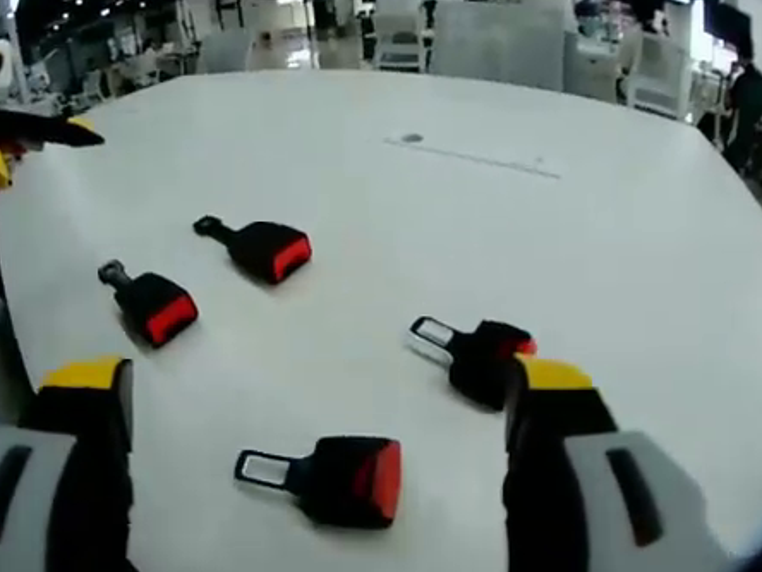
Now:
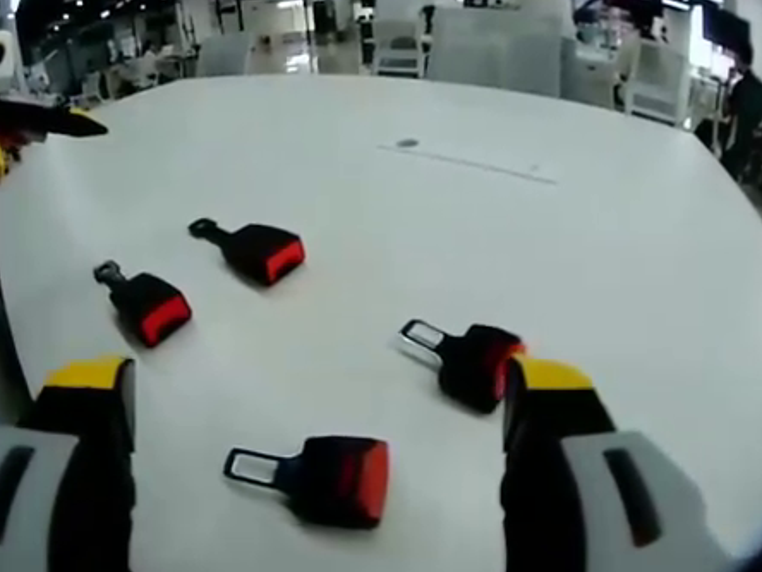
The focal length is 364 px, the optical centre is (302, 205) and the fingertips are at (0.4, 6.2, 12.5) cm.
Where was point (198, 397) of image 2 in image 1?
[206, 397]
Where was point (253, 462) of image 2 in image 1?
[264, 464]
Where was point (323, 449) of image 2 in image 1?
[335, 449]
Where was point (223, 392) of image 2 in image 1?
[232, 391]
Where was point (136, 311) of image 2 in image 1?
[141, 311]
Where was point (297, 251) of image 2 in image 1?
[304, 248]
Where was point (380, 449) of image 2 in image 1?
[392, 448]
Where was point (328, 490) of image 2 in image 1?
[342, 492]
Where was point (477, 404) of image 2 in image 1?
[489, 401]
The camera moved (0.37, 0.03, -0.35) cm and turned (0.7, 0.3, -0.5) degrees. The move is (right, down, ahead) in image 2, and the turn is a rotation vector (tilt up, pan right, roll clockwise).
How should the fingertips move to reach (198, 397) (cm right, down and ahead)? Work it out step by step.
In image 1: (206, 397)
Lens distortion: too large to triangulate
Depth by eye: about 21.4 cm
Right of the camera: about -7.0 cm
Down from the camera: about 13.0 cm
From the fingertips = (right, down, depth) - fingertips = (-7.0, 13.0, 21.4) - (0.4, 6.2, 12.5) = (-7.4, 6.8, 8.9) cm
Between the fingers? no
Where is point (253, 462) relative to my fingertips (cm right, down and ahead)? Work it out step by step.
In image 1: (264, 464)
Lens distortion: too large to triangulate
Depth by eye: about 17.0 cm
Right of the camera: about -2.8 cm
Down from the camera: about 14.8 cm
From the fingertips = (right, down, depth) - fingertips = (-2.8, 14.8, 17.0) - (0.4, 6.2, 12.5) = (-3.2, 8.6, 4.5) cm
Between the fingers? no
